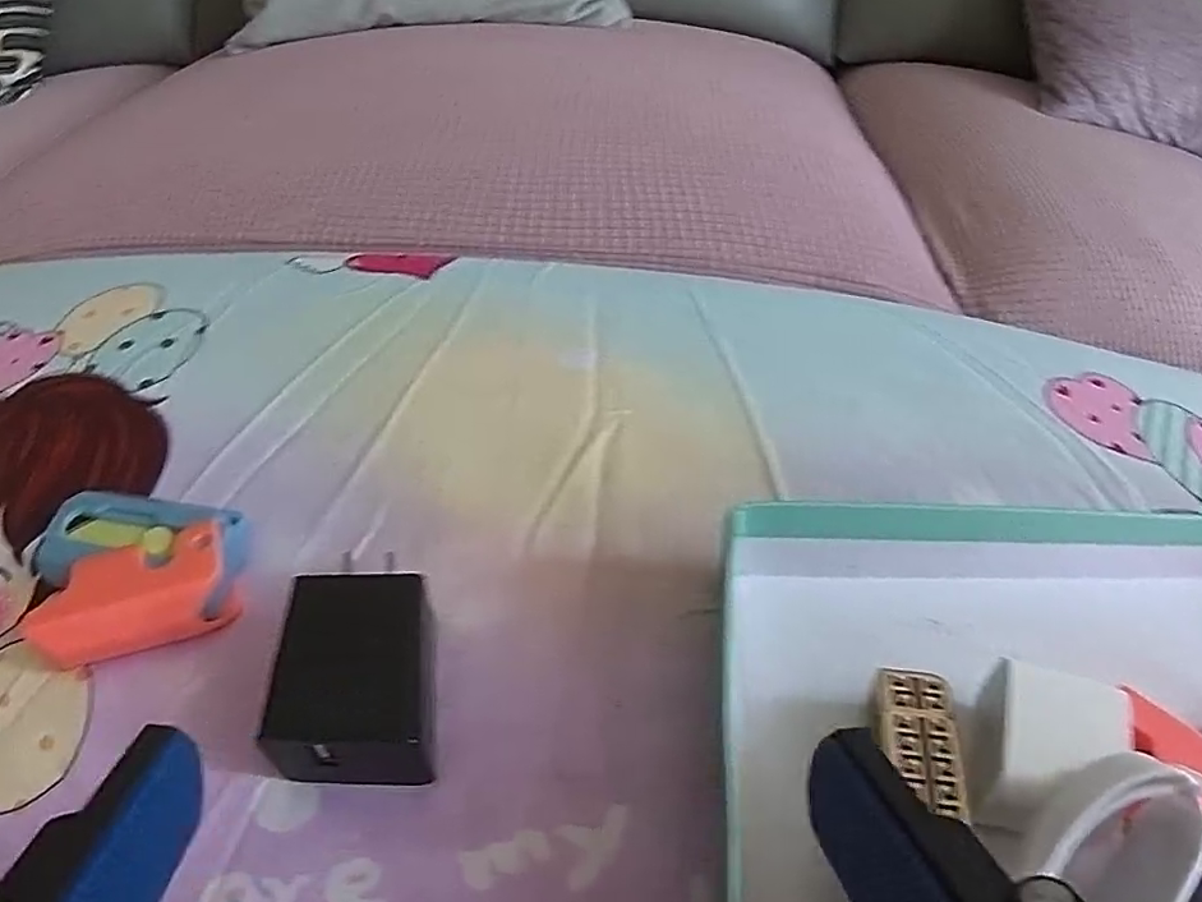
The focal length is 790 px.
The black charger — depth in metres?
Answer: 0.189 metres.
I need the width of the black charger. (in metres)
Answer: 0.041 metres.
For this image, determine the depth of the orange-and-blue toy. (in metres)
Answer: 0.219 metres.
